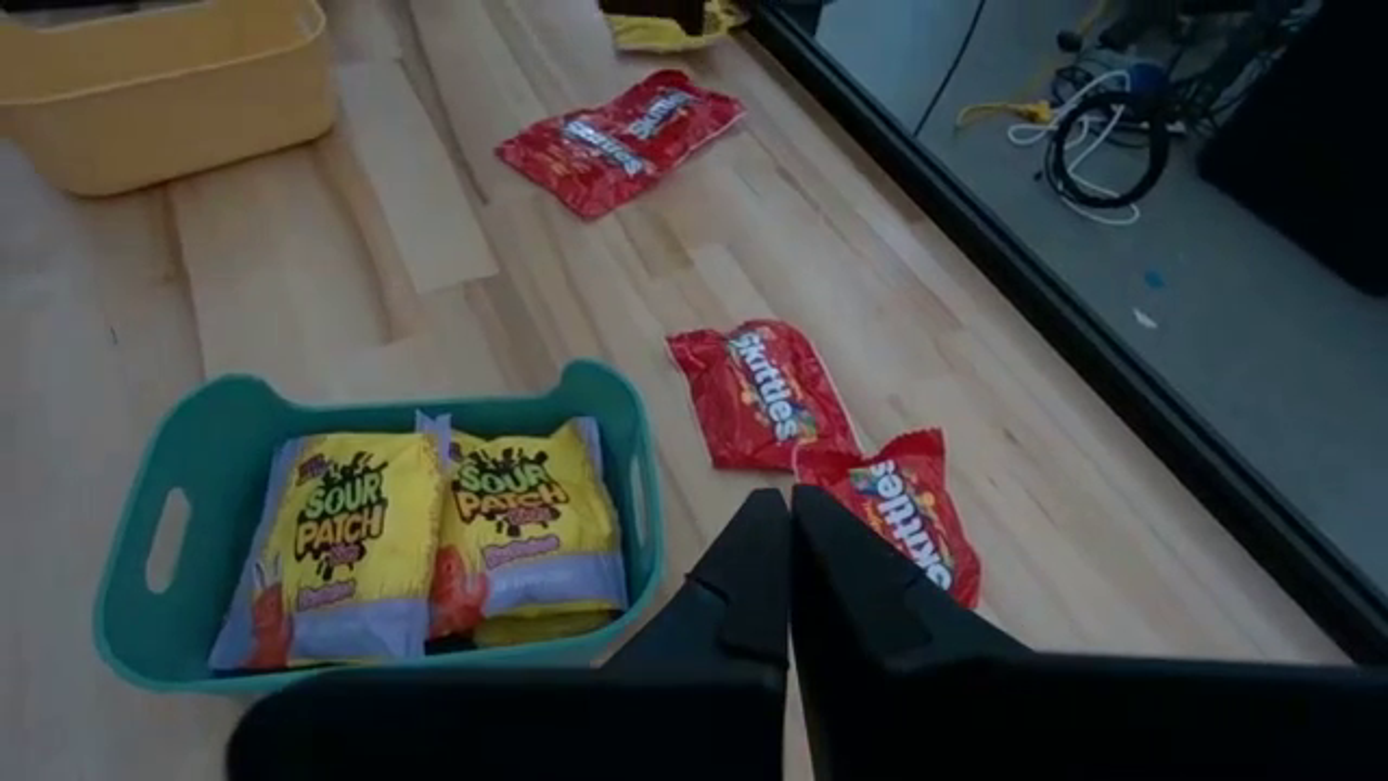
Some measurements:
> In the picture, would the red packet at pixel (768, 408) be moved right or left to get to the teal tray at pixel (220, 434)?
left
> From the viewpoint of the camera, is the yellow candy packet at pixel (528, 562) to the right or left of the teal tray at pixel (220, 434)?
right
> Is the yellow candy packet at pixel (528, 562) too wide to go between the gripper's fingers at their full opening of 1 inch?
yes
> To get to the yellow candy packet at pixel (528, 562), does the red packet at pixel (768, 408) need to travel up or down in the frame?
down
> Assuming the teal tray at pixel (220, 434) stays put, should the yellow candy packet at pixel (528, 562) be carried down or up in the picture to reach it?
up
